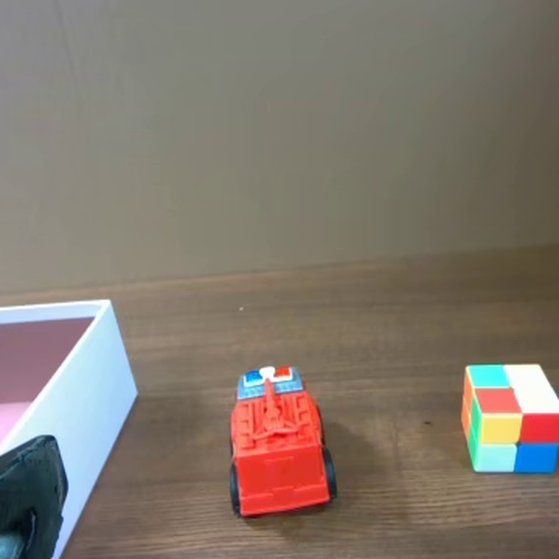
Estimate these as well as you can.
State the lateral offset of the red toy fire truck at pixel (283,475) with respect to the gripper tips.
Just about 20 millimeters to the left.
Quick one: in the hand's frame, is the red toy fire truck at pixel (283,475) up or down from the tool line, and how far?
It's 140 millimeters down.
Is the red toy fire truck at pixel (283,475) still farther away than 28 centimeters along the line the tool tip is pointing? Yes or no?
no
